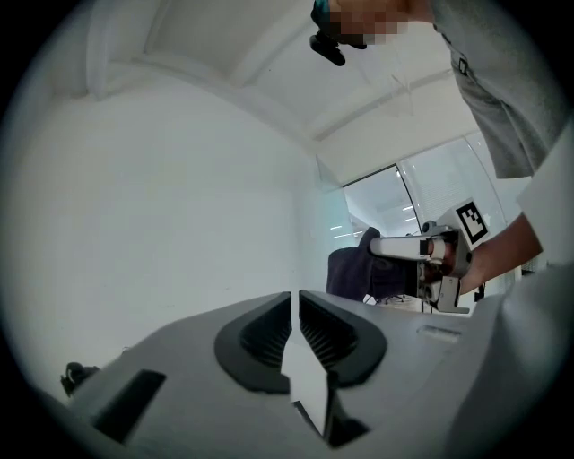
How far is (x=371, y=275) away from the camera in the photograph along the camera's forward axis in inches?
6.13

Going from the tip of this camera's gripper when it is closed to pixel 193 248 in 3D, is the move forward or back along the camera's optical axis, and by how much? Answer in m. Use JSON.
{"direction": "forward", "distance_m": 0.452}

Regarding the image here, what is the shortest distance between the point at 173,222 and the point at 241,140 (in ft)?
2.599

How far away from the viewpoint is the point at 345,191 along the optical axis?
2170mm

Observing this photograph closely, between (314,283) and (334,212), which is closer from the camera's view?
(314,283)

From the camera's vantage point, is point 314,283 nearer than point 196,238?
No

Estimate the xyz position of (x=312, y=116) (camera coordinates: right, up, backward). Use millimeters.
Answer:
(392, 1834, -1828)

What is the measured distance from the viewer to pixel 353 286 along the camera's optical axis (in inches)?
6.42

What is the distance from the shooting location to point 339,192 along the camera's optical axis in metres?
1.979

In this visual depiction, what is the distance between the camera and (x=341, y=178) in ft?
6.862

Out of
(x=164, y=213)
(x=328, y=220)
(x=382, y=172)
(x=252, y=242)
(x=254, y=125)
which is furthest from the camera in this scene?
(x=382, y=172)

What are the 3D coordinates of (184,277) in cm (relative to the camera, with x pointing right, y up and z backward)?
(-46.9, -22.0, -50.2)

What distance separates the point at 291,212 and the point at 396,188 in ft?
5.794

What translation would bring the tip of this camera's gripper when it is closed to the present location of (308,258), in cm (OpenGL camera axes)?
(15.5, -19.8, -100.1)

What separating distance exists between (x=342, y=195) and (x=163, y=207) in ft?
6.988

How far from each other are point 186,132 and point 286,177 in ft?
2.792

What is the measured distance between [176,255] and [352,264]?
0.681m

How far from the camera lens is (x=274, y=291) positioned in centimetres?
81.4

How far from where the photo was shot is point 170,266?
47.3 centimetres

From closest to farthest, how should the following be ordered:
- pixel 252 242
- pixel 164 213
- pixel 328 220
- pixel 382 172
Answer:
pixel 164 213, pixel 252 242, pixel 328 220, pixel 382 172

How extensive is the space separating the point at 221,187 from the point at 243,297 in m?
0.637

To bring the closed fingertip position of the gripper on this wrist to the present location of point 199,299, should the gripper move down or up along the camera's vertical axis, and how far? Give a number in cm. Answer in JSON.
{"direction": "down", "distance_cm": 27.8}

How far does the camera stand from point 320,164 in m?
1.775

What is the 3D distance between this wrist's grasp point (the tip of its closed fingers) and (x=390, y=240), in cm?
13.2

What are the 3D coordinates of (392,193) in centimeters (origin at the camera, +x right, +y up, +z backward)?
(162.3, 55.8, -178.0)

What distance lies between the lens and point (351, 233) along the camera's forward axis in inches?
75.05

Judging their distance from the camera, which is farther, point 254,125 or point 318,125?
point 318,125
